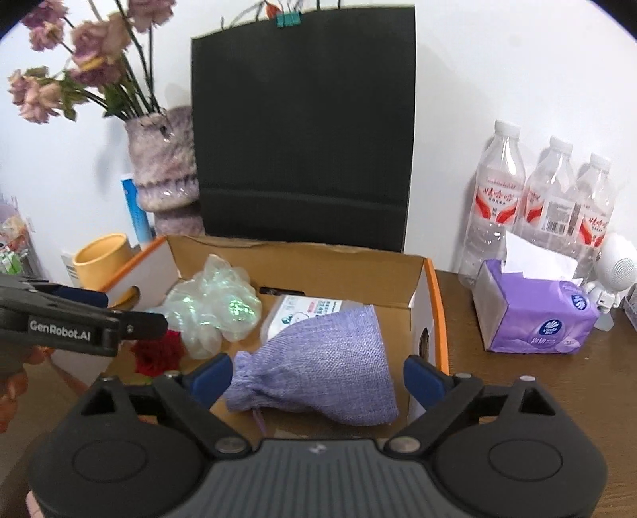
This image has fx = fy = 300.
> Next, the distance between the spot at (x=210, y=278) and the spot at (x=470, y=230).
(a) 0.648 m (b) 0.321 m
b
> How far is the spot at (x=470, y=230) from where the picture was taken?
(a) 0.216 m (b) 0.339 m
b
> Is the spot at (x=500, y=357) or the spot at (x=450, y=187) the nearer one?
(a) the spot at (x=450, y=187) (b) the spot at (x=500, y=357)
b
